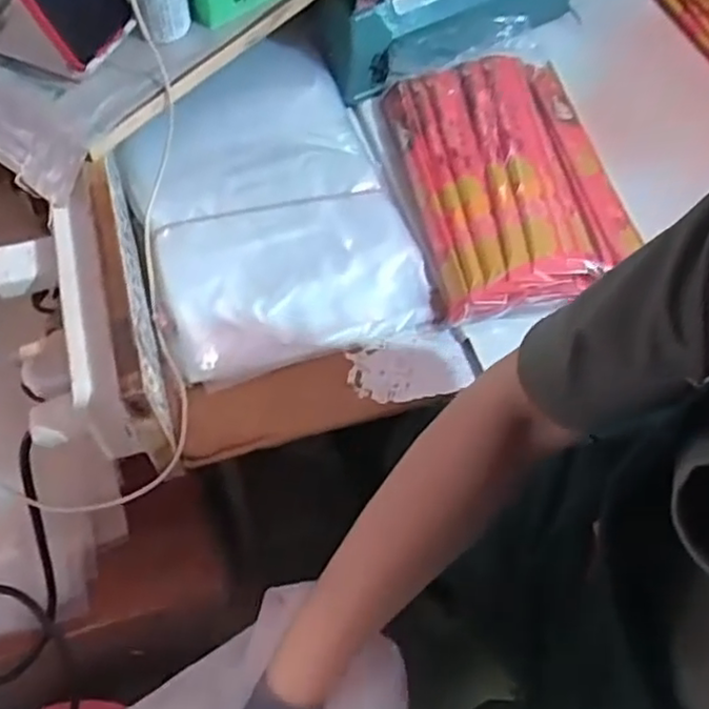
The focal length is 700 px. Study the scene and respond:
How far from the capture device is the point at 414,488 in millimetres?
386

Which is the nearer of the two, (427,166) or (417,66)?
(427,166)

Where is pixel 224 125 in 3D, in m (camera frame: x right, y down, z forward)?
(-0.115, -0.203, 0.625)

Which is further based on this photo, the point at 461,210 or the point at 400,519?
the point at 461,210

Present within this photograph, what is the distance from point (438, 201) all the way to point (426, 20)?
20.1 cm

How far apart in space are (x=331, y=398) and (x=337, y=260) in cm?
11.5

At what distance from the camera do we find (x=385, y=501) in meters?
0.391

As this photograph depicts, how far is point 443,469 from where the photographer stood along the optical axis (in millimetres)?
384

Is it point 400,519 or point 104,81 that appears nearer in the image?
point 400,519

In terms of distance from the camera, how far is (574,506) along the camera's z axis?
1.720 ft

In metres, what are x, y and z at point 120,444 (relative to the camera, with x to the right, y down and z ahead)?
(-0.168, 0.065, 0.505)

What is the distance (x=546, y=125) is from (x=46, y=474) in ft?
1.790

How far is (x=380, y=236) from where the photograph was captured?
0.591 meters

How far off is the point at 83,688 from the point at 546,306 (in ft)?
1.757

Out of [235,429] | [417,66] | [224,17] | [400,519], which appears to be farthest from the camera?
[417,66]

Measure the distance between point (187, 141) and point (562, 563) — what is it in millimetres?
461

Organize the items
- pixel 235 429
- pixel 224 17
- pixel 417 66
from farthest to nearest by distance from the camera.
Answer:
1. pixel 417 66
2. pixel 224 17
3. pixel 235 429

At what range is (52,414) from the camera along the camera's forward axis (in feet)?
1.664

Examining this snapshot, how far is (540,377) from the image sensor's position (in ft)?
1.146

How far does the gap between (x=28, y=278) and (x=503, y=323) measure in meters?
0.373

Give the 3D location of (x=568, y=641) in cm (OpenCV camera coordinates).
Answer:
(14.4, 19.3, 47.3)

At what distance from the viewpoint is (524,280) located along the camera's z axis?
1.792 ft

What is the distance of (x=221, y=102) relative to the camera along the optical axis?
63.0cm
